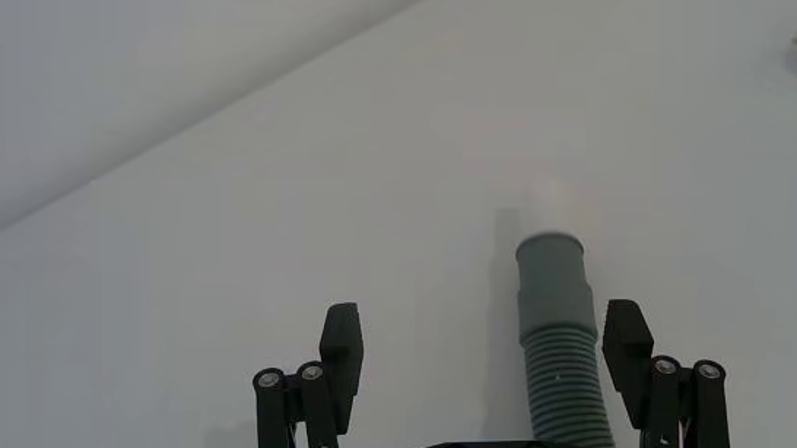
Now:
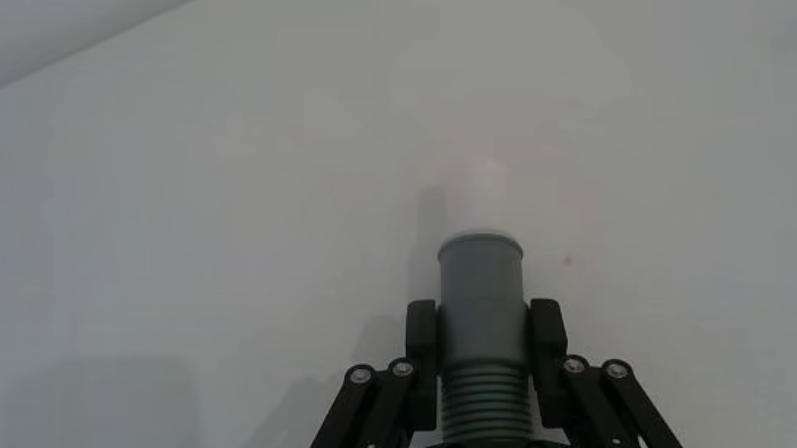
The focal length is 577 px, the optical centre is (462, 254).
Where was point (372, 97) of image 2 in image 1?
[402, 151]
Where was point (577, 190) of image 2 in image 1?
[572, 208]
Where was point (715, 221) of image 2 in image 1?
[686, 221]
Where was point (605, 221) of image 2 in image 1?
[596, 229]
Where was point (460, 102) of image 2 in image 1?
[473, 149]
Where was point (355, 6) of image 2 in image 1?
[383, 82]
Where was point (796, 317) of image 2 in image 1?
[756, 289]
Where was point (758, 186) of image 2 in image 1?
[719, 191]
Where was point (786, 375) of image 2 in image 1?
[750, 335]
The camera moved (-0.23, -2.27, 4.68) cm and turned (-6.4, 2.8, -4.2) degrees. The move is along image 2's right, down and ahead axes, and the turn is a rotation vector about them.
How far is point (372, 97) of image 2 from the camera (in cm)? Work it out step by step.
In image 1: (402, 151)
Lens distortion: small
Without the rotation = (402, 151) rotated by (6.4, -2.8, 4.2) degrees = (382, 77)
Shift in y = 77 - 97 = -20 px
Pixels from centre = 77 - 254 = -177 px
Depth = (focal length × move down - pixels from centre × move ahead) / shift = (577 × (-2.27) - (-177) × 4.68) / (-20) = (-1309.79 - (-828.36)) / (-20) = -481.43 / (-20) = 24.1 cm
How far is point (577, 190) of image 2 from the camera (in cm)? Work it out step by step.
In image 1: (572, 208)
Lens distortion: small
Without the rotation = (572, 208) rotated by (6.4, -2.8, 4.2) degrees = (550, 150)
Shift in y = 150 - 190 = -40 px
Pixels from centre = 150 - 254 = -104 px
Depth = (focal length × move down - pixels from centre × move ahead) / shift = (577 × (-2.27) - (-104) × 4.68) / (-40) = (-1309.79 - (-486.72)) / (-40) = -823.07 / (-40) = 20.6 cm
